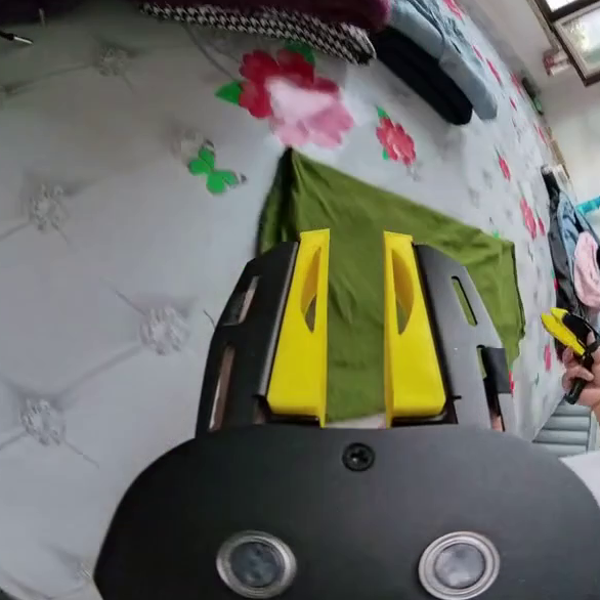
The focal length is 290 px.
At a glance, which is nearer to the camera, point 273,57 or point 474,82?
point 273,57

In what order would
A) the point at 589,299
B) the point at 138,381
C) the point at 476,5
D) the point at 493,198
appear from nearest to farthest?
the point at 138,381, the point at 493,198, the point at 589,299, the point at 476,5

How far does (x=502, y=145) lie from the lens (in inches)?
23.71

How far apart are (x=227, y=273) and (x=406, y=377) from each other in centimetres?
17.9

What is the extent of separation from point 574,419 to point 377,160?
2118 mm

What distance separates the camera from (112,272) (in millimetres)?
182

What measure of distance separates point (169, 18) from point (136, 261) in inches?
9.42

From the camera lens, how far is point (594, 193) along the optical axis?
1109 mm

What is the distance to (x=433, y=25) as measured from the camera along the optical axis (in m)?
0.28

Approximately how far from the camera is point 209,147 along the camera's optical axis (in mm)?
217

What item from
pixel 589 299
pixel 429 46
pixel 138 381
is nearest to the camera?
pixel 138 381

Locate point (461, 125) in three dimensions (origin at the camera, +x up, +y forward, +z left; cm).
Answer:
(33.0, 42.3, -30.4)

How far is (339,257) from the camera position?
0.870ft

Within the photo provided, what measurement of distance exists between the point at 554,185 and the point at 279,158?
1.29m

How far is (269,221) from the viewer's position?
0.24 meters

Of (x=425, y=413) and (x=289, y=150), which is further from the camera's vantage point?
(x=289, y=150)

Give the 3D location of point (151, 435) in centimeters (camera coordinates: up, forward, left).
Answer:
(-9.9, 18.6, 10.8)

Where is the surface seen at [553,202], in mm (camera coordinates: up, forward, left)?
(355, 823, -1030)

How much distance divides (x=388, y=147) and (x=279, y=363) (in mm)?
353

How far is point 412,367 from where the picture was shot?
0.07 m

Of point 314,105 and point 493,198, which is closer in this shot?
point 314,105

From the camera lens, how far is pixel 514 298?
18.56 inches

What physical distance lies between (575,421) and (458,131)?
2005 millimetres
